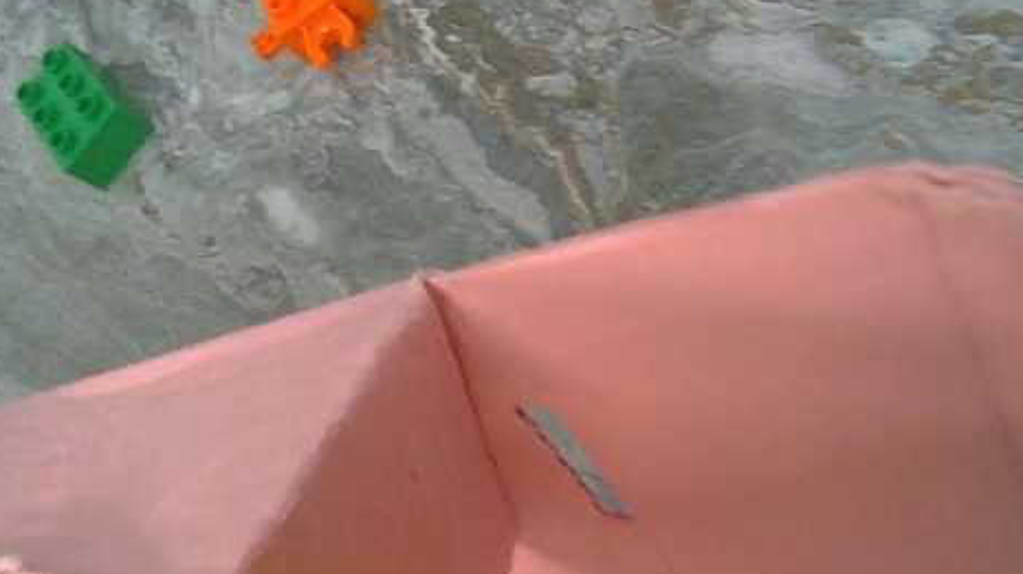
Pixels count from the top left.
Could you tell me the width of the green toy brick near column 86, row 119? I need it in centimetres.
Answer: 3.4 cm
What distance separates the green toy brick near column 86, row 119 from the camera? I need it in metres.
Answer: 0.311 m, roughly.
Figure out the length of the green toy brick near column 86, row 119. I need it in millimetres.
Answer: I'd guess 49 mm.
